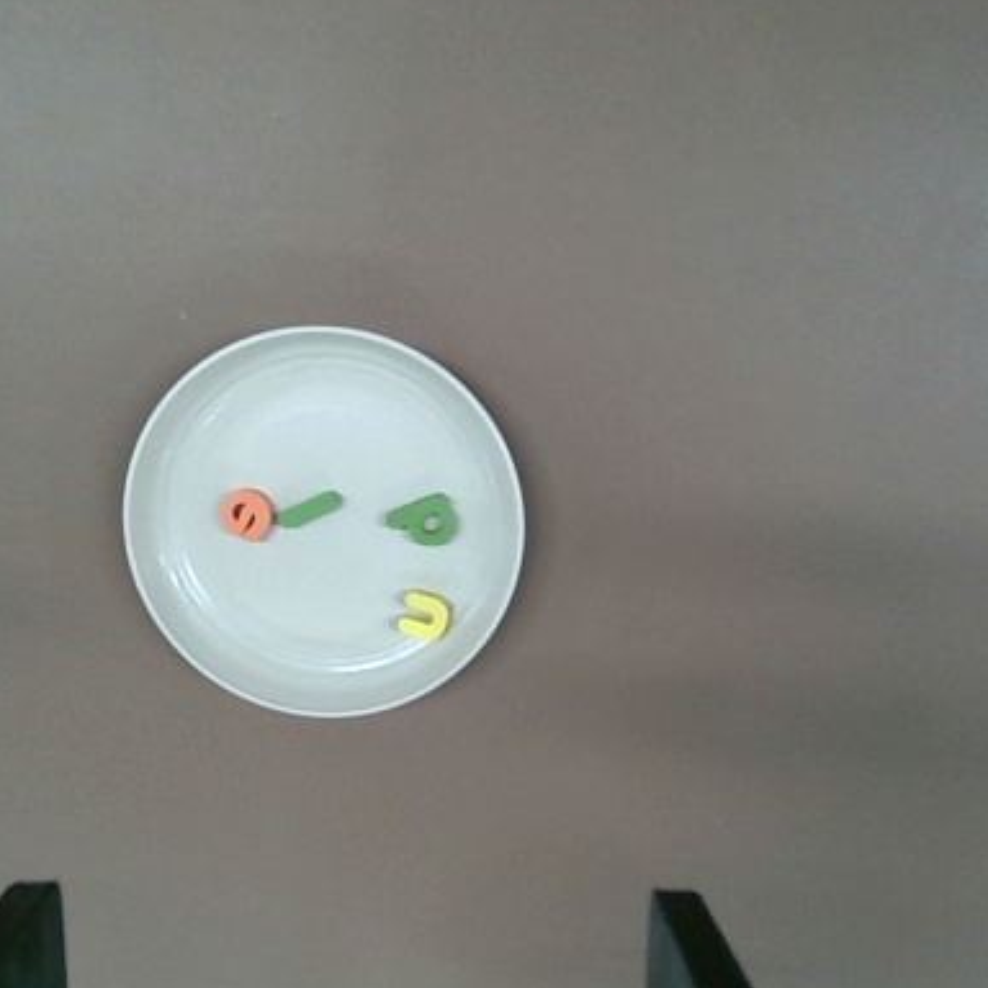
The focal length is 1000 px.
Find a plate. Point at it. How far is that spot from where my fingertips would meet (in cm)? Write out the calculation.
Where the fingertips would meet: at (365, 911), depth ≈ 16.4 cm
Plate: at (317, 621), depth ≈ 52.6 cm
Forward = object depth - fingertip depth = 52.6 - 16.4 = 36.2 cm
Right of the fingertips ≈ -4.9 cm
Down from the fingertips ≈ -2.2 cm
Total distance = √(forward² + right² + down²) = √(36.2² + (-4.9)² + (-2.2)²) = 36.6 cm
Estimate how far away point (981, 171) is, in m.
0.46
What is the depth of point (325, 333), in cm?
46.9
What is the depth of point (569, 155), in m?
0.47
